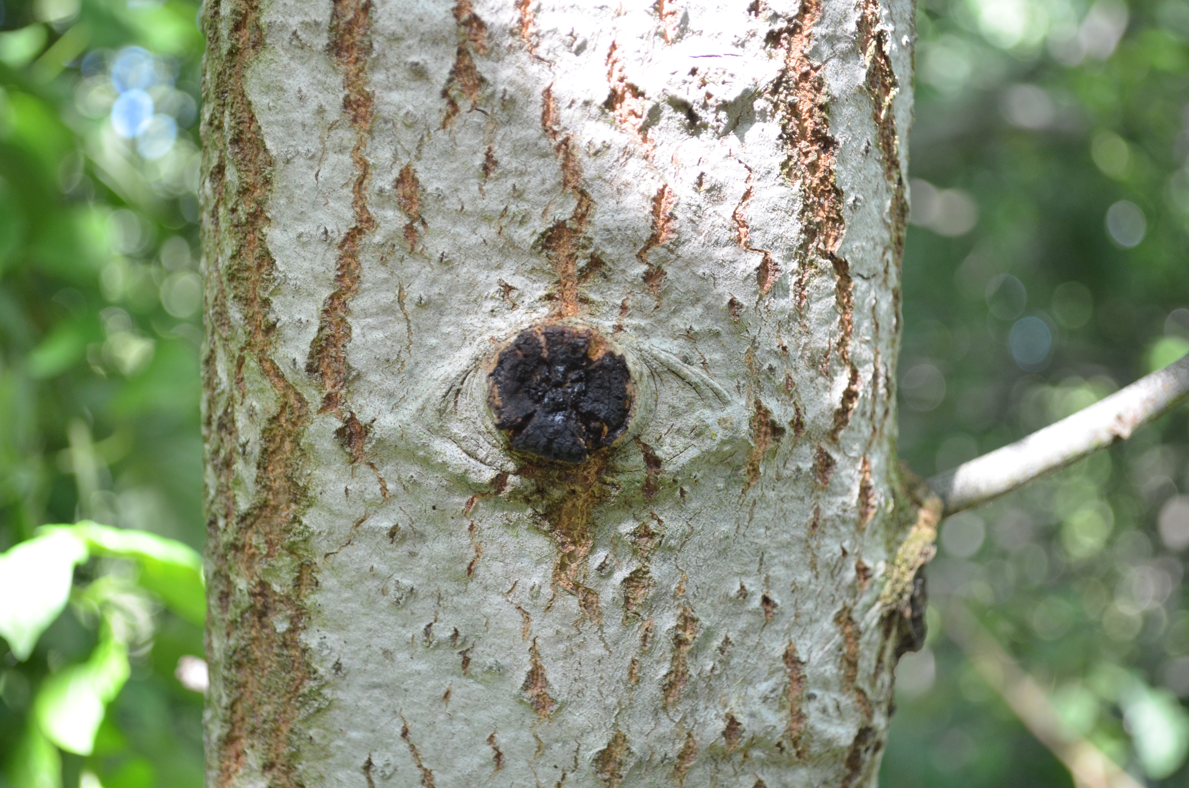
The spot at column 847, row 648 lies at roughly 33.3 centimeters from the camera.
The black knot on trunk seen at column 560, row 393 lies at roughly 29.3 centimeters from the camera.
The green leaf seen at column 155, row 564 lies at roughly 44.3 centimeters from the camera.
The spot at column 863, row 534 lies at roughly 33.7 centimeters from the camera.
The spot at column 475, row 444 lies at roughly 29.9 centimeters from the camera.
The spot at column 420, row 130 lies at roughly 30.2 centimeters from the camera.
